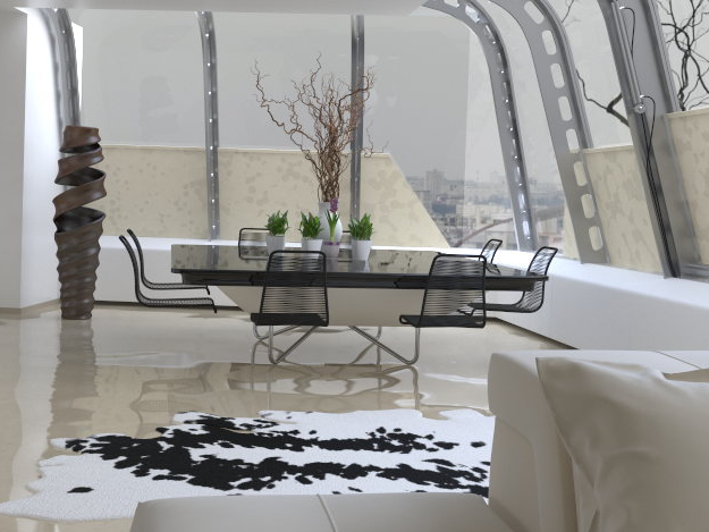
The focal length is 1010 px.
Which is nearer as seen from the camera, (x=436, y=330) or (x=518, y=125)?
(x=436, y=330)

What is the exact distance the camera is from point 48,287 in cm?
1050

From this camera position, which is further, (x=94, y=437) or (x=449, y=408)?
(x=449, y=408)

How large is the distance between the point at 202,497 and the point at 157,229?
350 inches

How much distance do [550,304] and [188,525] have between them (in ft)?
23.0

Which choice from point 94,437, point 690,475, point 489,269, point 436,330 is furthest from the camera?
point 436,330

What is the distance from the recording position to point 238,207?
10964 mm

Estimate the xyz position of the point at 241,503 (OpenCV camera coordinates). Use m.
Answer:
(-0.27, 0.56, 2.42)

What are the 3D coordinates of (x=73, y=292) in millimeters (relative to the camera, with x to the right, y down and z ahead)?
(-2639, 243, 9456)

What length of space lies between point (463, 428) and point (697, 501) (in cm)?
371

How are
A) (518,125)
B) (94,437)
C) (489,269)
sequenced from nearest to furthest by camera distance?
(94,437) < (489,269) < (518,125)

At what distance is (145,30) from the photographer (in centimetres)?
1039

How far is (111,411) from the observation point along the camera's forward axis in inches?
222

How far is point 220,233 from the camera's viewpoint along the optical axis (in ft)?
36.4

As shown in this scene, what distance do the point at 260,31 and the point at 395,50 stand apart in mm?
1407

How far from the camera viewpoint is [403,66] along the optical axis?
1038 centimetres

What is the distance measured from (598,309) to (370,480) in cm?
405

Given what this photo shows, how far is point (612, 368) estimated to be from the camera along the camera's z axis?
6.76ft

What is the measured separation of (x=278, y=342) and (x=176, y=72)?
3598mm

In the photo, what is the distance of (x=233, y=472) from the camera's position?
446cm

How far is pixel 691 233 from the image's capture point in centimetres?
735

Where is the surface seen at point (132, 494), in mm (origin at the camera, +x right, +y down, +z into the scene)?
(-896, 917, 4093)
